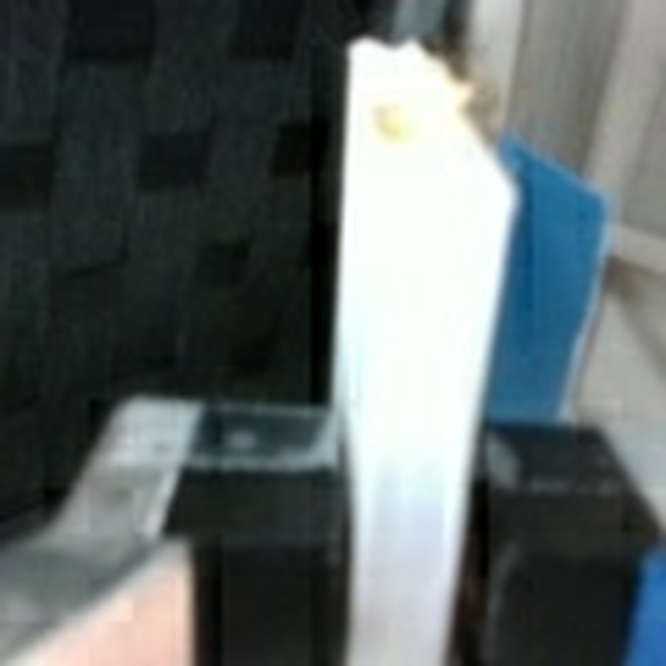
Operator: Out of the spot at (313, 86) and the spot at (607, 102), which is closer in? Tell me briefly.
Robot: I'd say the spot at (607, 102).
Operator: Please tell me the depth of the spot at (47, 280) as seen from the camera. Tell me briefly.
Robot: Approximately 37.1 cm.
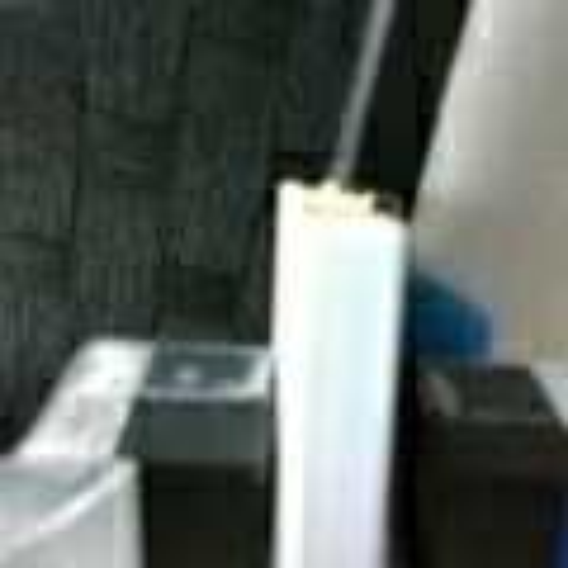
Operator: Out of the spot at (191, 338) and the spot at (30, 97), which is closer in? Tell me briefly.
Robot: I'd say the spot at (30, 97).
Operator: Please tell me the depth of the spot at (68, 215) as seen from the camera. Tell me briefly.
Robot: Approximately 29.9 cm.
